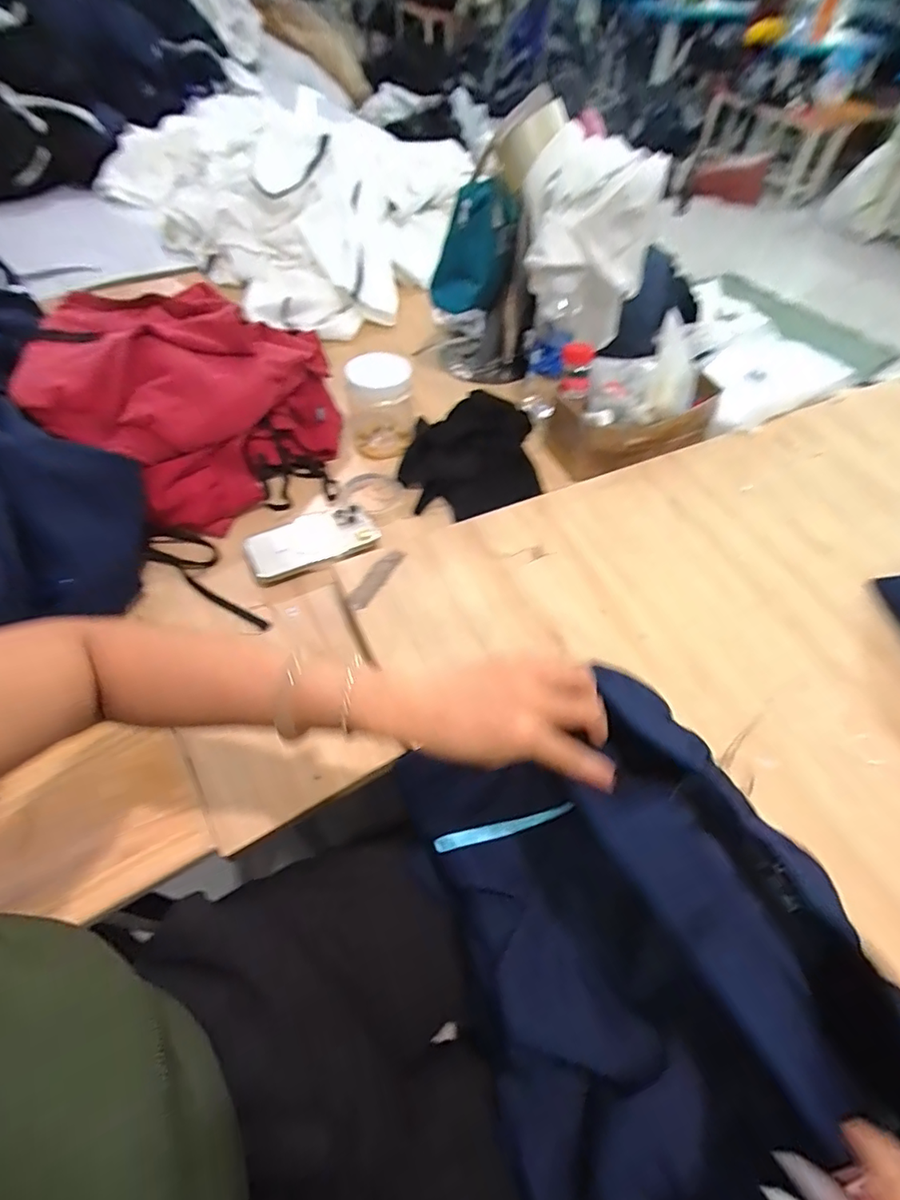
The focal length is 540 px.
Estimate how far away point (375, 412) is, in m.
0.79
